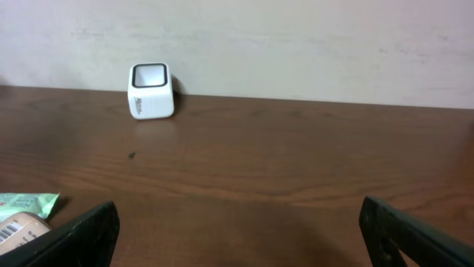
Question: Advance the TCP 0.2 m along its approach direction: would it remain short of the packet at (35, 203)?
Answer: no

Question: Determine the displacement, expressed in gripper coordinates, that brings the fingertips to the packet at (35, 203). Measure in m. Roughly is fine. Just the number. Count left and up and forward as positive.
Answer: 0.23, -0.12, 0.14

